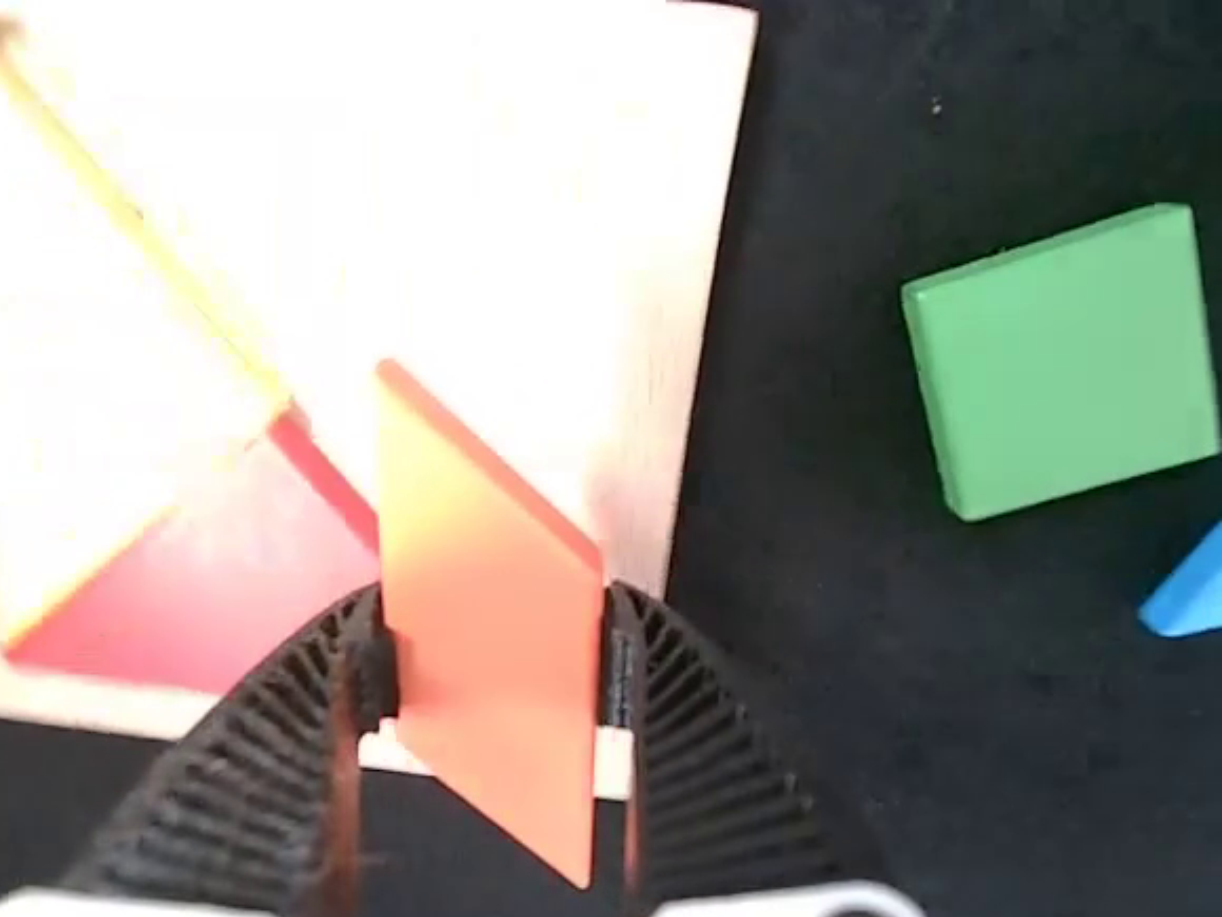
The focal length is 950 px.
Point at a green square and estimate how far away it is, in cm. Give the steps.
Pixel: (1062, 359)
Endpoints: (1037, 240), (1104, 486)
Span in pixels = √((1104 − 1037)² + (486 − 240)²) = 255 px
Real span ≈ 3.8 cm
Depth = focal length × real span / span in pixels = 950 × 3.8 / 255 = 14.2 cm
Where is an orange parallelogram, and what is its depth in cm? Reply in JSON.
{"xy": [485, 540], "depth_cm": 12.1}
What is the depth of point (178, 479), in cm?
15.7
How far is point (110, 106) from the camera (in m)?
0.142
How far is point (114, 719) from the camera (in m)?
0.176
